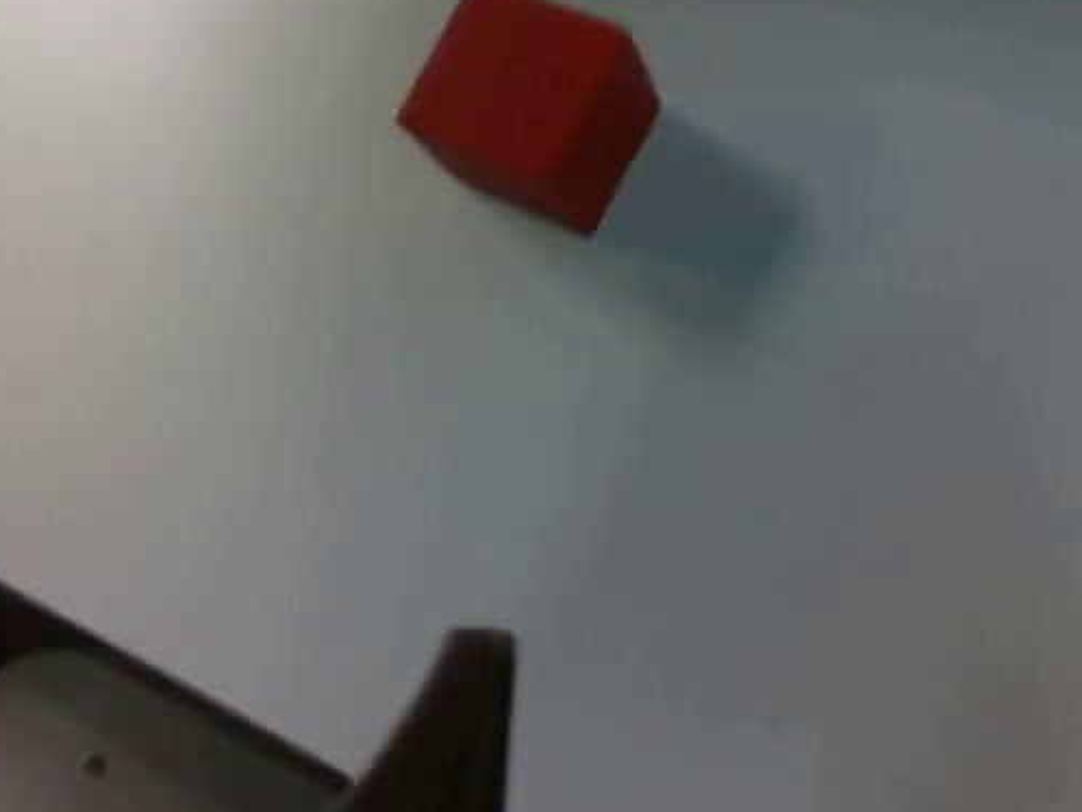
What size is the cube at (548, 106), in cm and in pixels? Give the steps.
True span ≈ 6.5 cm
Opposite edges: (436, 50), (638, 151)
Span in pixels = √((638 − 436)² + (151 − 50)²) = 226 px
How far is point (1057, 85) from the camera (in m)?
0.355
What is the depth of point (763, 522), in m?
0.354
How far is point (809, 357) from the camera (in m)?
0.359
